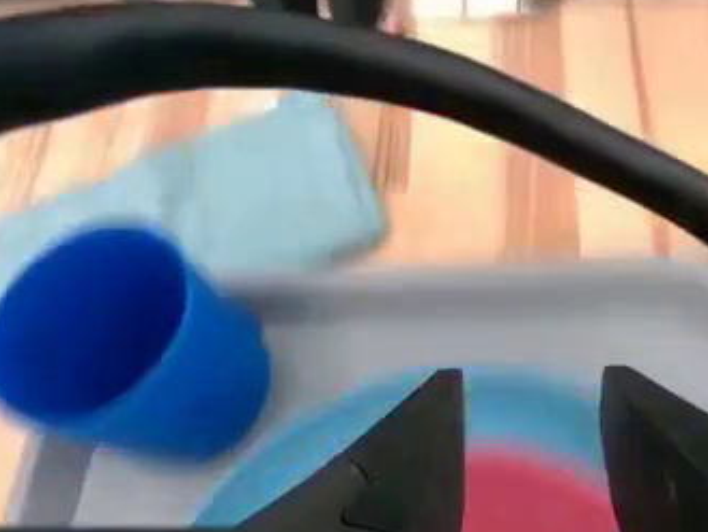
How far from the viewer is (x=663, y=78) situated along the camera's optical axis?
0.38 m

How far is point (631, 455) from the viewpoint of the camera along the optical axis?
0.278ft

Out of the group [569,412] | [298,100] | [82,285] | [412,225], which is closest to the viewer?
[569,412]

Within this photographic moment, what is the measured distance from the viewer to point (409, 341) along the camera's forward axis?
338 millimetres

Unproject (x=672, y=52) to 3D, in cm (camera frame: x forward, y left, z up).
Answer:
(38.4, -18.6, 12.6)

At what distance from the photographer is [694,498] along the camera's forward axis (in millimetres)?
67

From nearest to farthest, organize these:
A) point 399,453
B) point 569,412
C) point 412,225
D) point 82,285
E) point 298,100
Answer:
point 399,453, point 569,412, point 82,285, point 412,225, point 298,100

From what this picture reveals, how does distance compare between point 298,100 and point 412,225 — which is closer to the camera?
point 412,225

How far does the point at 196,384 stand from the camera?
0.919ft

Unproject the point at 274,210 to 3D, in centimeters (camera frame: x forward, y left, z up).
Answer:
(40.0, 4.2, 3.1)

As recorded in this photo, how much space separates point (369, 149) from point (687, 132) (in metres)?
0.18

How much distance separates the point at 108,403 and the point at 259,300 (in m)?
0.08

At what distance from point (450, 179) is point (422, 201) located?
0.02m

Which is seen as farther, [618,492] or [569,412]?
[569,412]

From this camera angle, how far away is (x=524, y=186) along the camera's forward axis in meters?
0.37

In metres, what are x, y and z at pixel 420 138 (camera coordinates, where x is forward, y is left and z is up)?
(0.406, -0.040, 0.074)

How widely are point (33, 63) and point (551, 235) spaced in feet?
1.04

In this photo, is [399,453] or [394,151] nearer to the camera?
[399,453]

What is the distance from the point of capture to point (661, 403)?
0.08 m

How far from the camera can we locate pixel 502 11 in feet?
1.44

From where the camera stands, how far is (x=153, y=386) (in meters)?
0.26

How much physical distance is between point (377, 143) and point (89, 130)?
0.20 m

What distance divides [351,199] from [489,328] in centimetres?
10.9
